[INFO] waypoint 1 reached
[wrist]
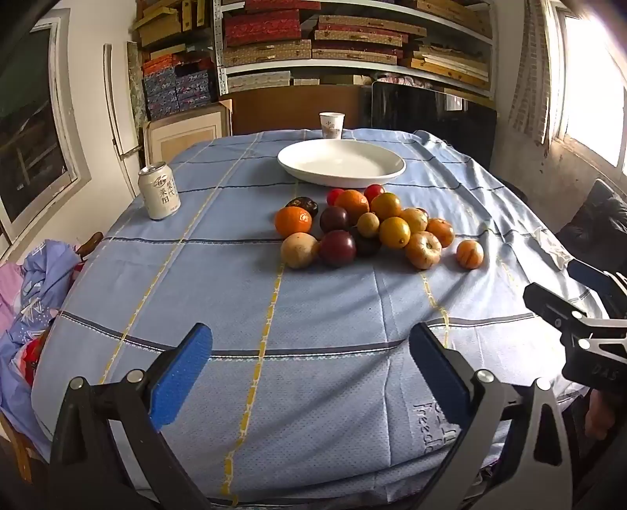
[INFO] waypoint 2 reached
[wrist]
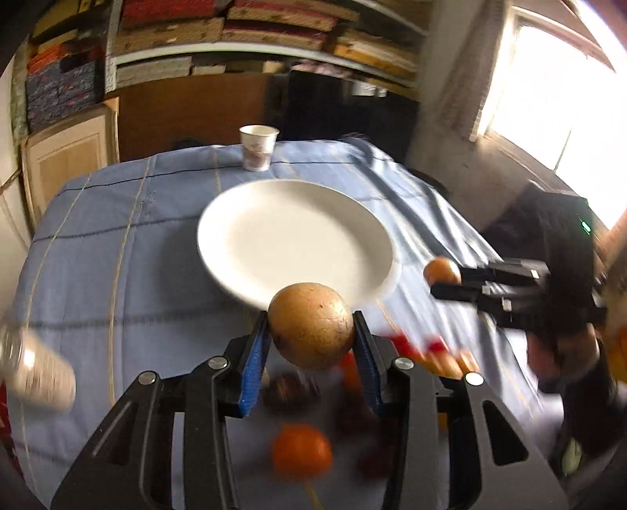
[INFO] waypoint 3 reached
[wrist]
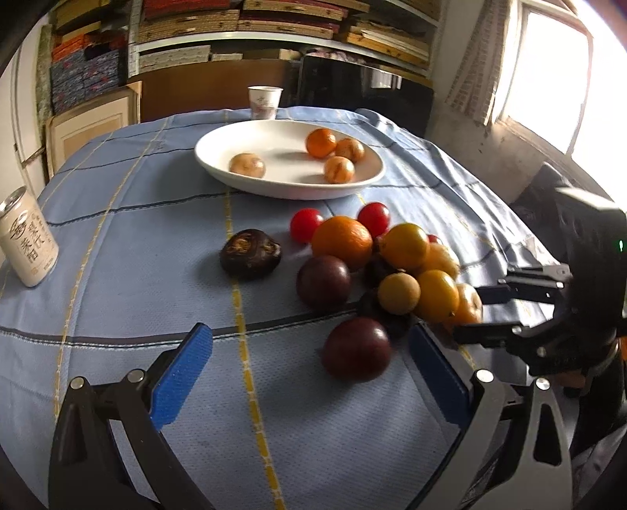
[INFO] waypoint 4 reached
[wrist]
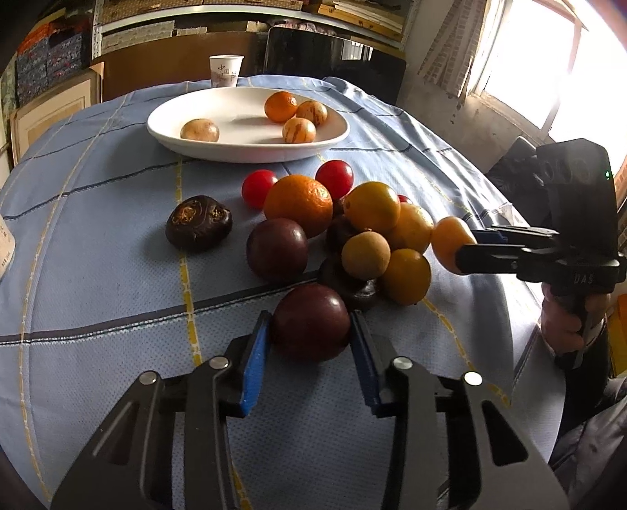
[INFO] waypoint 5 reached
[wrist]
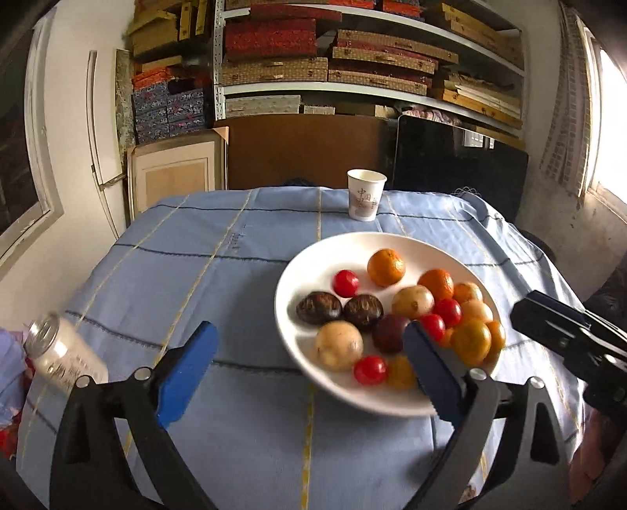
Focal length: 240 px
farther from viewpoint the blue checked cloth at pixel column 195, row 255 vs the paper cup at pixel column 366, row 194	The paper cup.
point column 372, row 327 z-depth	0.224m.
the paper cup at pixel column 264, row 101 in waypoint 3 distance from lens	0.432m.
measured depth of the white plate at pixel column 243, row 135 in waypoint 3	0.349m.
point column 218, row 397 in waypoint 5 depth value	0.179m.
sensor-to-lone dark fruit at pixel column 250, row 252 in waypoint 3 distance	0.175m.
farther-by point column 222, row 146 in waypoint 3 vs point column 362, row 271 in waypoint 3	0.108m.
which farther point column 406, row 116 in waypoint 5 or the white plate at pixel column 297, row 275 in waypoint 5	Point column 406, row 116 in waypoint 5.
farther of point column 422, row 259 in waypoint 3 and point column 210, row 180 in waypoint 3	Point column 210, row 180 in waypoint 3.
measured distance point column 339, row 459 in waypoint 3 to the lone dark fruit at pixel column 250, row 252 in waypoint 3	0.151m.
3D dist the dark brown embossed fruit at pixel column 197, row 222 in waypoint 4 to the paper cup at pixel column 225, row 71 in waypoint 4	0.424m.
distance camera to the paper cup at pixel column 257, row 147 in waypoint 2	0.429m.
